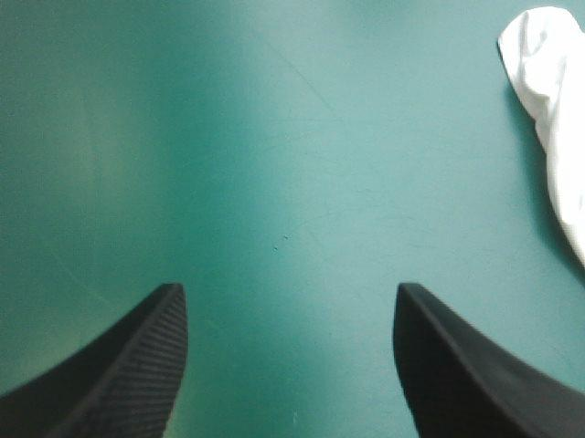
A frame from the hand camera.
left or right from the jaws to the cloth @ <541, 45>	right
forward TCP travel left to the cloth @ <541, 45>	36.1 cm
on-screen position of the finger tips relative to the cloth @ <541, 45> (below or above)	below
